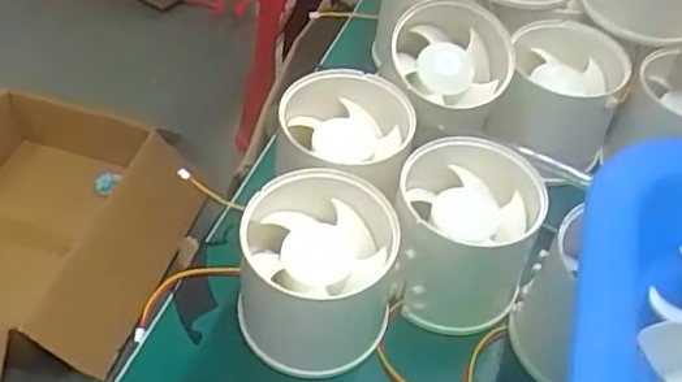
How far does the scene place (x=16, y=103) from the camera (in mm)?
1289

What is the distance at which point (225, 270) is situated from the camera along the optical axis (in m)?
0.28

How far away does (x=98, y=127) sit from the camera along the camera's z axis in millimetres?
1234

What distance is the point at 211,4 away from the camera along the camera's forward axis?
156.4 cm

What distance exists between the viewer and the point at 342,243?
24.8 centimetres

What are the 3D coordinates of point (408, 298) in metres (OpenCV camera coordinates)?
(0.025, 0.040, 0.269)

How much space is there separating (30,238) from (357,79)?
1.00 m

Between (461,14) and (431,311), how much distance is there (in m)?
0.13

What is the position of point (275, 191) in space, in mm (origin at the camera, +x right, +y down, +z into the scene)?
(-23, 0, 251)

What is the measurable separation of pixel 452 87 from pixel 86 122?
105.6 centimetres

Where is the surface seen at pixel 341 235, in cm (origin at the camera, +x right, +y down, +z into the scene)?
(0.0, 1.5, 25.0)

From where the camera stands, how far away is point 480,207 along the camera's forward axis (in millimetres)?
269

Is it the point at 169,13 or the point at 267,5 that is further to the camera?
the point at 169,13

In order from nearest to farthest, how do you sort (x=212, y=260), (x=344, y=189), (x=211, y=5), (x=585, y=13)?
(x=344, y=189)
(x=212, y=260)
(x=585, y=13)
(x=211, y=5)

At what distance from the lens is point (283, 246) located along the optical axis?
0.817 feet

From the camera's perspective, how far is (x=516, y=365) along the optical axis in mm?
265

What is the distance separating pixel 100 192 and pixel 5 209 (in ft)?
0.53

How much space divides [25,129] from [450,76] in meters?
1.21

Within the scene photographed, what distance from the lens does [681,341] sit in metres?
0.16

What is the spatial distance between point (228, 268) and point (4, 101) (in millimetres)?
1187

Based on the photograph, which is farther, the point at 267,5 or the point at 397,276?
the point at 267,5

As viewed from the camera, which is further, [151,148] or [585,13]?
[151,148]

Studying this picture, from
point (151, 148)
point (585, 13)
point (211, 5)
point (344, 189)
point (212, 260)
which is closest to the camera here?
point (344, 189)
